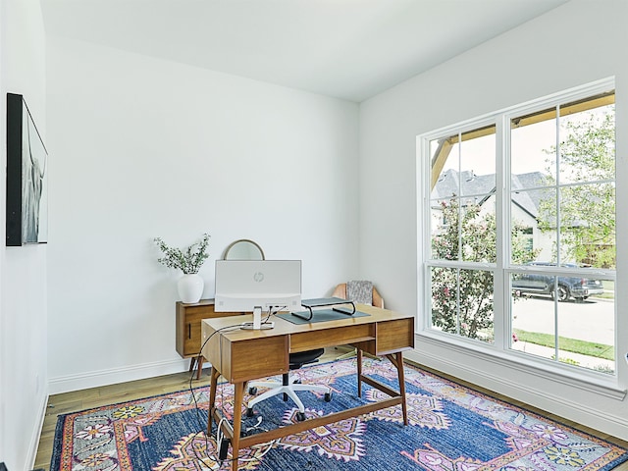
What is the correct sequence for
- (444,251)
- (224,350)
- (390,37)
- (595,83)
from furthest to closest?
(444,251) > (390,37) > (595,83) > (224,350)

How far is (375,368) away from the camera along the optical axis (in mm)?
3775

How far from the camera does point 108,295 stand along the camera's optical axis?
3.40 metres

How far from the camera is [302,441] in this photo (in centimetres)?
243

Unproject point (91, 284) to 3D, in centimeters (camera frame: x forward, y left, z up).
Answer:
(334, 185, -40)

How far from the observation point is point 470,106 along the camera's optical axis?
11.4ft

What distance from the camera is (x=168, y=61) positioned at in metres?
3.67

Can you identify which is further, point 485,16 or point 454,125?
point 454,125

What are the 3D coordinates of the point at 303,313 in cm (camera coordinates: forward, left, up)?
(269, 7, -52)

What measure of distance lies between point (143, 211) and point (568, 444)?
140 inches

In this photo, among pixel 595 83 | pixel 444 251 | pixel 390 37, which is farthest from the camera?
pixel 444 251

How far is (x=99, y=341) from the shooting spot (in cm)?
336

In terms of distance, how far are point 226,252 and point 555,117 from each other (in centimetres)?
302

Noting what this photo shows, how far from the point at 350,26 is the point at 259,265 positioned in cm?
201

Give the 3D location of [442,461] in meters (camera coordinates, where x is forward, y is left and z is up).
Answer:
(2.22, -0.71, -1.25)

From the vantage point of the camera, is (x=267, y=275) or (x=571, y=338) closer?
(x=267, y=275)

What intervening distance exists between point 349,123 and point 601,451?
378 cm

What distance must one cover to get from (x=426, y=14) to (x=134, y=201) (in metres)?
2.79

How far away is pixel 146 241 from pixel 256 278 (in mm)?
1700

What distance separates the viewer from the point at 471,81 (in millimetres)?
3463

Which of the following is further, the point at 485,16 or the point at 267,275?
the point at 485,16

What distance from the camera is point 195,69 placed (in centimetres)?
380

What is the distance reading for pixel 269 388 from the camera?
3166 millimetres
